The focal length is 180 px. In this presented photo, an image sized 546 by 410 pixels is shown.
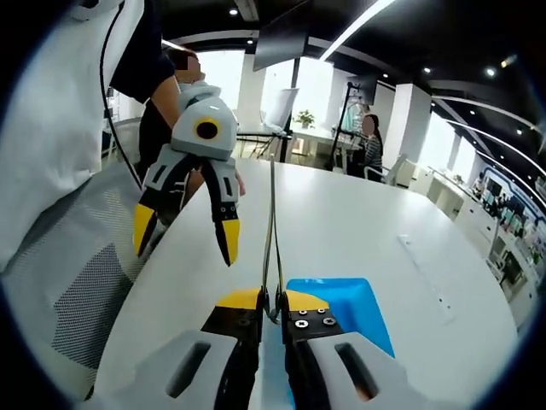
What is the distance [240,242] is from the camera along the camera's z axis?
33.0 centimetres

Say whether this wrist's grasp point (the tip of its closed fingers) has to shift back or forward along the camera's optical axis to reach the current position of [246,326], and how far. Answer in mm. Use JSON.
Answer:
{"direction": "back", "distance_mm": 60}

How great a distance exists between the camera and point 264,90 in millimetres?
3559

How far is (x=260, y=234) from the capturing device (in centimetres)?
35.9

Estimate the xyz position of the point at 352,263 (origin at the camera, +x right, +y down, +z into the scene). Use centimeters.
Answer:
(15.3, 10.7, 31.7)

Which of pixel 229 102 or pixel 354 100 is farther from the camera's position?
pixel 229 102

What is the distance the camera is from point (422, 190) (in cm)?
222.1

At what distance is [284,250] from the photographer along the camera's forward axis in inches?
12.93

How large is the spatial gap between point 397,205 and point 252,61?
14.639ft

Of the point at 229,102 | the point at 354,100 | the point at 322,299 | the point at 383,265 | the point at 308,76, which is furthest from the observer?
the point at 229,102

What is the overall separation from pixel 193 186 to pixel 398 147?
13.462 feet

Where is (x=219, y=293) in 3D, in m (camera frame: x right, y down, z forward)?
(-0.078, 0.121, 0.229)

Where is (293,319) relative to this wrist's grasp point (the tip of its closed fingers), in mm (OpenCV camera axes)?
(5, -9, -51)

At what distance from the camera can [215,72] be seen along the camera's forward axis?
3.287 m

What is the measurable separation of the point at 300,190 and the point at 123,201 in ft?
1.590

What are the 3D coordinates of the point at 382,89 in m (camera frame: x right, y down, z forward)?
(2.712, -2.994, 3.174)

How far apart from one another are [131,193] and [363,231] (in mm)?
516

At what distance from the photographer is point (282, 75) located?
333.0cm

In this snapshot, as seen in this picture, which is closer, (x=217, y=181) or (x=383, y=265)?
(x=217, y=181)

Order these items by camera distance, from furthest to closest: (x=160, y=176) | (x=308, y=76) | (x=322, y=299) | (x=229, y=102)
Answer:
1. (x=229, y=102)
2. (x=308, y=76)
3. (x=322, y=299)
4. (x=160, y=176)

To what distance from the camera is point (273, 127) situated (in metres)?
0.871

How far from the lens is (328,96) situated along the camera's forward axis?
11.423 ft

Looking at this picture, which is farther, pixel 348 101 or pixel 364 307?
pixel 348 101

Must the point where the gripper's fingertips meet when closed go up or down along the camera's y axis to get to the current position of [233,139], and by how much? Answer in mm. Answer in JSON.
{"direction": "up", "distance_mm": 140}

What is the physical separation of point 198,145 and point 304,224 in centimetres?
29.5

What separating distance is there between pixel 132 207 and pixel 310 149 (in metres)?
3.103

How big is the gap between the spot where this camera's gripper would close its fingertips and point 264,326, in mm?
118
